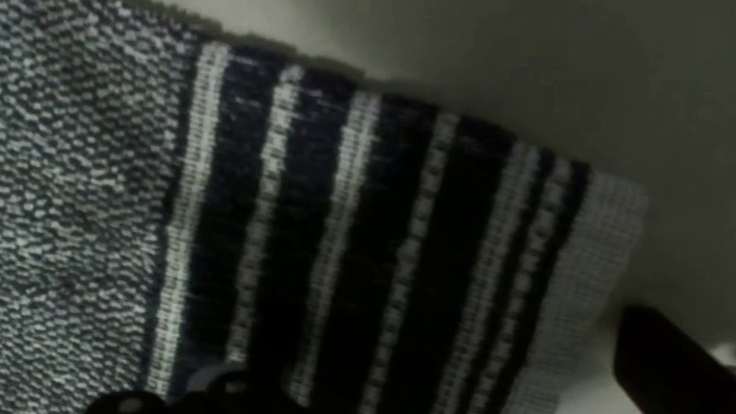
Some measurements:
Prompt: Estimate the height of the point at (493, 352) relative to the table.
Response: Roughly 1.6 centimeters.

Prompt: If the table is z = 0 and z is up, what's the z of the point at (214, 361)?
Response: Roughly 1.5 centimeters.

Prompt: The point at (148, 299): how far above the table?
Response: Roughly 1.5 centimeters.

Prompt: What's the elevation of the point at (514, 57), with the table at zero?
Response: Roughly 0.0 centimeters.

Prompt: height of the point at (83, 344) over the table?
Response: Roughly 1.6 centimeters.

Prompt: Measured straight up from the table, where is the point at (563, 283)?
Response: Roughly 1.8 centimeters.

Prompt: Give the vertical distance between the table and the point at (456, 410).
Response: Roughly 1.6 centimeters.

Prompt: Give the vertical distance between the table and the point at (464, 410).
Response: Roughly 1.6 centimeters.

